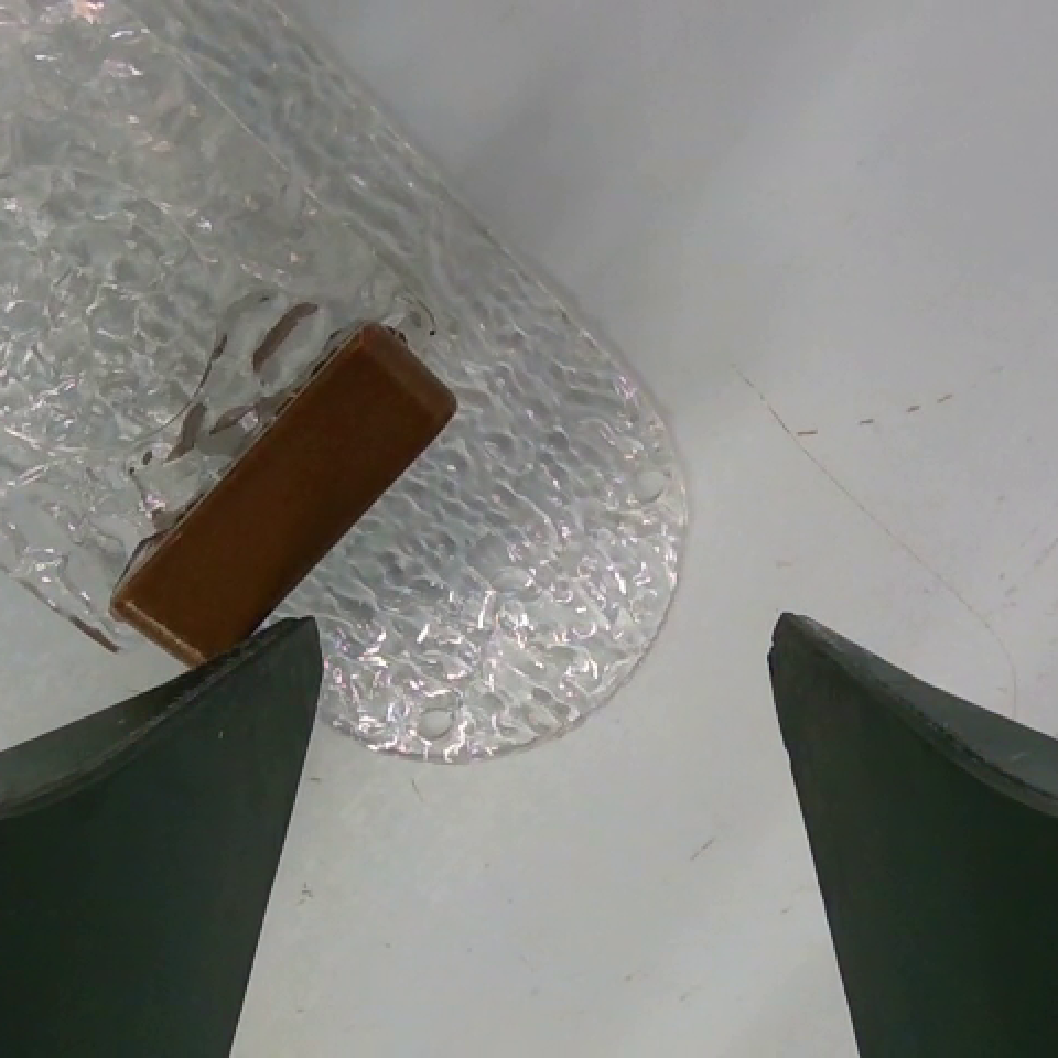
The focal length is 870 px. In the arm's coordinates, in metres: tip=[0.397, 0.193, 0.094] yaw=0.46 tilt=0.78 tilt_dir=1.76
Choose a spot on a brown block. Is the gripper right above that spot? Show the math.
Brown block: at (371, 408)
Going straight down, the gripper lands at: (469, 561)
Error right in the image ≈ -0.027 m
Error up in the image ≈ 0.039 m
Image right, in the arm's axes = (cos(yaw), sin(yaw)) = (cos(0.46), sin(0.46)) = (0.896, 0.444)
Image up, in the arm's axes = (-sin(yaw), cos(yaw)) = (-0.444, 0.896)
Move = error right × image right + error up × image up = -0.027 × (0.896, 0.444) + 0.039 × (-0.444, 0.896) = (-0.042, 0.023) m
Target = tip + move = (0.397, 0.193) + (-0.042, 0.023) = (0.355, 0.216) m
Distance to move = √((-0.042)² + 0.023²) = 0.048 m
Lined up (within 0.02 m)? 0.048 ≥ 0.02, so no
